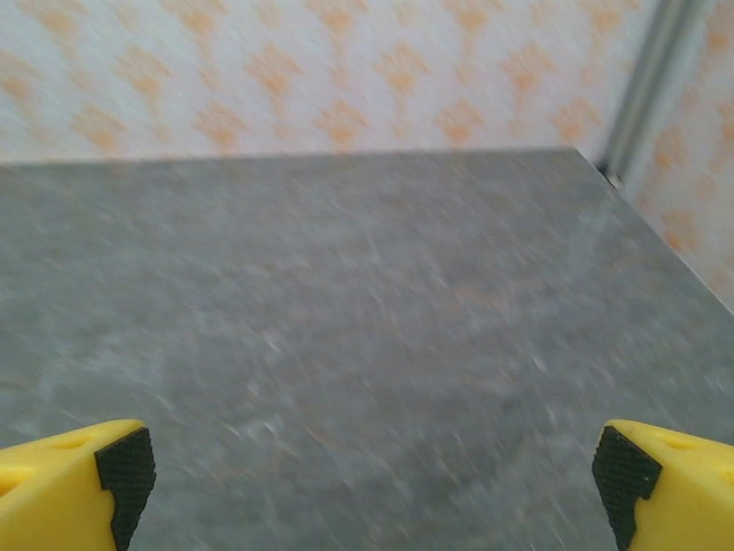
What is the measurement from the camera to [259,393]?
290mm

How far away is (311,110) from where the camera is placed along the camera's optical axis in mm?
524

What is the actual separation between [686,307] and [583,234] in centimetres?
10.8

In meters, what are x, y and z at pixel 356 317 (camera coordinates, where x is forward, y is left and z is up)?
(0.342, 0.012, -0.035)

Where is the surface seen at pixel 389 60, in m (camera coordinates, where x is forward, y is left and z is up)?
(0.493, -0.020, 0.234)

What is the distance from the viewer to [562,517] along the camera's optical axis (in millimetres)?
232

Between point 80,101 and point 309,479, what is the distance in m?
0.496

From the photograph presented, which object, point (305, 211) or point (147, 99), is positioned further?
point (147, 99)

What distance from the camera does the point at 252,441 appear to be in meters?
0.264

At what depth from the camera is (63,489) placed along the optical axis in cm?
6.8

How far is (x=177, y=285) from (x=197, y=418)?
133 mm

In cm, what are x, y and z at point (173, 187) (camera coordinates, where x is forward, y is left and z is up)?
(49.1, 21.8, 9.2)

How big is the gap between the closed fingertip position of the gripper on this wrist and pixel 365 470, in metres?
0.176

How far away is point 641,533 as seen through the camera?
0.258 ft

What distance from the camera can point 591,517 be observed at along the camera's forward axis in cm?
23.2

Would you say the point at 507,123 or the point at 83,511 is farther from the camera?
the point at 507,123

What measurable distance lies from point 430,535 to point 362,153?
1.428ft

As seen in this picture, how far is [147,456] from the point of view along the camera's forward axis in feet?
0.302

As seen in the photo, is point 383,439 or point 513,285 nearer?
point 383,439

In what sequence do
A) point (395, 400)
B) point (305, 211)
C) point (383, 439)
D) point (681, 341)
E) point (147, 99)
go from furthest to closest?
point (147, 99)
point (305, 211)
point (681, 341)
point (395, 400)
point (383, 439)

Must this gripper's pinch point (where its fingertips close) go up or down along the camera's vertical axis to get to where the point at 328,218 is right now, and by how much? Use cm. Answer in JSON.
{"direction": "up", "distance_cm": 8.8}

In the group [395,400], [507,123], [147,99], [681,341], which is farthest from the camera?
[507,123]

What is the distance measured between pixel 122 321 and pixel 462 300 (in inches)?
10.33

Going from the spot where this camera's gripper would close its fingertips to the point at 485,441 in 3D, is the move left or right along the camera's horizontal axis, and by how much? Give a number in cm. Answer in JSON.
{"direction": "right", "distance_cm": 6.7}

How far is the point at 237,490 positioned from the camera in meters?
0.242

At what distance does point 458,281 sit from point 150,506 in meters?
0.261

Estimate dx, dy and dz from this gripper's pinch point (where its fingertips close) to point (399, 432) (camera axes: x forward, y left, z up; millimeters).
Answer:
(176, -17, -61)
